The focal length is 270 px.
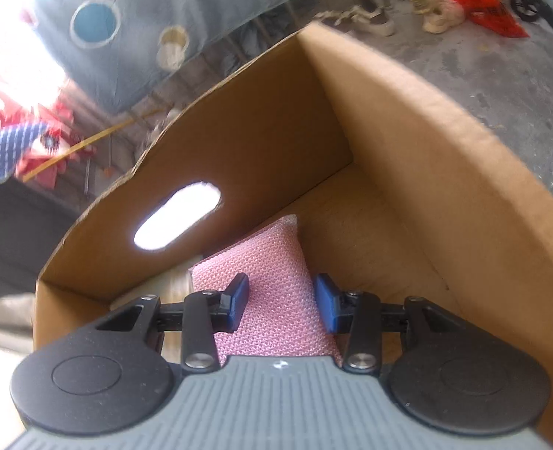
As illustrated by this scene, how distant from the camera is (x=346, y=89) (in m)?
0.101

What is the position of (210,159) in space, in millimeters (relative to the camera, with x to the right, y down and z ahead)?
(-35, -35, 141)

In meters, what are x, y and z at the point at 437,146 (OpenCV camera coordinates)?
(0.045, -0.022, 0.065)

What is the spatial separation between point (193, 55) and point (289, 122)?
1.047 metres

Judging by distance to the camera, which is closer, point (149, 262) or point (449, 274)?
point (449, 274)

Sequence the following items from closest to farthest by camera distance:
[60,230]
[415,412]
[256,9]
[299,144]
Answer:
[415,412] < [299,144] < [60,230] < [256,9]

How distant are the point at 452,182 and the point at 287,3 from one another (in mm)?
1139

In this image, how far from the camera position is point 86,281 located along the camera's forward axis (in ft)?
0.615

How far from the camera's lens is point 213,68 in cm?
106.1

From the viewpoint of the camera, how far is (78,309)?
193mm

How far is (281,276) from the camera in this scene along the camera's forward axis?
0.439ft

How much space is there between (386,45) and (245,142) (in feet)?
3.115

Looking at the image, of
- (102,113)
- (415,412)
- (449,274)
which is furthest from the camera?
(102,113)

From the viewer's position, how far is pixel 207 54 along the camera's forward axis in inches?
39.09

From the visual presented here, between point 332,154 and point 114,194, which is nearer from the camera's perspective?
point 114,194

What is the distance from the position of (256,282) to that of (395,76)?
111 mm

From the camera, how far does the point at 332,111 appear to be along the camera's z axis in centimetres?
14.0

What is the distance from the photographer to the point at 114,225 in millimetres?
154

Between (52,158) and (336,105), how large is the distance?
57.96 inches

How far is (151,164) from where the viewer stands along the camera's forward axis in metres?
0.130

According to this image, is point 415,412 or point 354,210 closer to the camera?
point 415,412

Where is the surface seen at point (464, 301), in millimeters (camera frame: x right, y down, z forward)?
(97, 40, 115)

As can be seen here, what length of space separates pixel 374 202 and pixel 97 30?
114.2cm
